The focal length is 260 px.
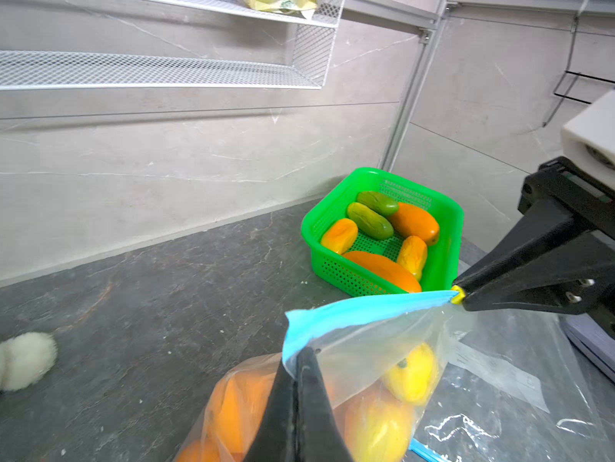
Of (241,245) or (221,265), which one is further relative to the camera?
(241,245)

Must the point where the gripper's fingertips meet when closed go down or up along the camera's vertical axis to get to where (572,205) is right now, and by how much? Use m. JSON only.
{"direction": "up", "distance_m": 0.061}

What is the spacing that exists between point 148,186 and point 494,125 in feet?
2.617

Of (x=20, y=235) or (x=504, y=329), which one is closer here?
(x=20, y=235)

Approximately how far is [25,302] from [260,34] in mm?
545

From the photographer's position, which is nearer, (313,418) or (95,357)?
(313,418)

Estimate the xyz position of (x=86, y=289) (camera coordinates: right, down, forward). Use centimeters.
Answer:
(-35.4, 8.7, 40.2)

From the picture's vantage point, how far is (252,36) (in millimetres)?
434

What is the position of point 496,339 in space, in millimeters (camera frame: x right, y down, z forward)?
(329, 177, 472)

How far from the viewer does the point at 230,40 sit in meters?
0.418

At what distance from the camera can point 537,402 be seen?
1.315 ft

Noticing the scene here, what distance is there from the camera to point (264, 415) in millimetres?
68

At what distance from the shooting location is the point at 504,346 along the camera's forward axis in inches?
18.26

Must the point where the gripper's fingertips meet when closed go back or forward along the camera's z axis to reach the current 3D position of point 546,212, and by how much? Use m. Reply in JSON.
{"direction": "forward", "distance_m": 0.067}

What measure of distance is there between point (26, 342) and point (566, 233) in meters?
0.534

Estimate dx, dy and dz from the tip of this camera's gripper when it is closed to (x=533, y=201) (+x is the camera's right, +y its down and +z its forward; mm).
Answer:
(154, -65, 80)

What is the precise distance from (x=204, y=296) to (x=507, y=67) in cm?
79.4

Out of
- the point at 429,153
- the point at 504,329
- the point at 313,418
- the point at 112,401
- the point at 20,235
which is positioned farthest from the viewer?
the point at 429,153

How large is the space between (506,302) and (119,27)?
0.515 meters

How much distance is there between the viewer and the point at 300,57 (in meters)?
0.462

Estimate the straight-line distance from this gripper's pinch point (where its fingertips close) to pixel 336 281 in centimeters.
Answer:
38.4

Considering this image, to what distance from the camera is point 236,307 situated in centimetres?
42.7

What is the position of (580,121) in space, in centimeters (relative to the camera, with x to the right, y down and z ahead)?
(11.6, -4.4, 11.3)

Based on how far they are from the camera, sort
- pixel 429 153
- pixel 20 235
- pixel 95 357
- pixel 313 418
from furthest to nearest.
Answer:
pixel 429 153, pixel 20 235, pixel 95 357, pixel 313 418

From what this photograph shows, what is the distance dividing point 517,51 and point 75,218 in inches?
37.18

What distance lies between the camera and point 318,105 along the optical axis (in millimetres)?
603

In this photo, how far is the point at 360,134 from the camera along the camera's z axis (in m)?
0.750
